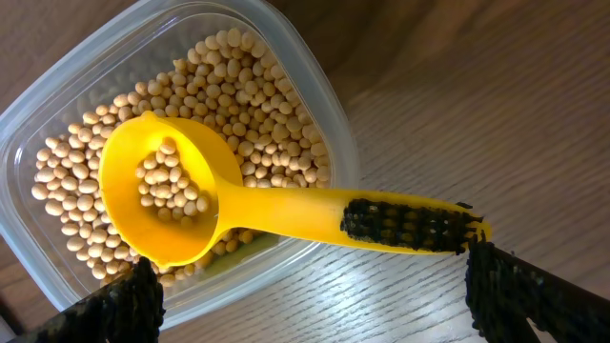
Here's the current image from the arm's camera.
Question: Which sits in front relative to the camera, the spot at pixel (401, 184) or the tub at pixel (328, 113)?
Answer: The tub at pixel (328, 113)

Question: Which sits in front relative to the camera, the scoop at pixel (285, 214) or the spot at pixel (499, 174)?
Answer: The scoop at pixel (285, 214)

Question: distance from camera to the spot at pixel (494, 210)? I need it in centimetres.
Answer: 17.7 cm

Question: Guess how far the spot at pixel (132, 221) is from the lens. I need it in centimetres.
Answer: 15.1 cm

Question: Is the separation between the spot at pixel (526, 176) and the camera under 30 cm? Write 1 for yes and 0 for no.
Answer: 1

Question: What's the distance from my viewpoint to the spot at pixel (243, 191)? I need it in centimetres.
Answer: 12.3 cm

